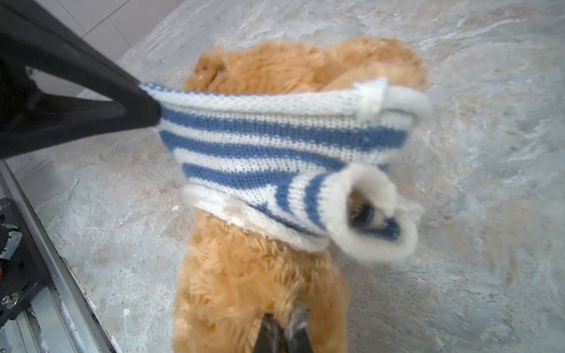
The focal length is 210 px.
**Estimate how far the blue-and-white striped shirt at column 274, row 144 lies from the surface at column 254, row 273 in the physical scene. Reply in plain English.**
My estimate is 0.052 m.

**Which is farther out, the blue-and-white striped shirt at column 274, row 144 or the surface at column 520, row 277? Reply in plain English.**
The surface at column 520, row 277, it's more distant.

**Guess how far the surface at column 254, row 273 is from the lens. Reply in plain English.**
That's 0.088 m.

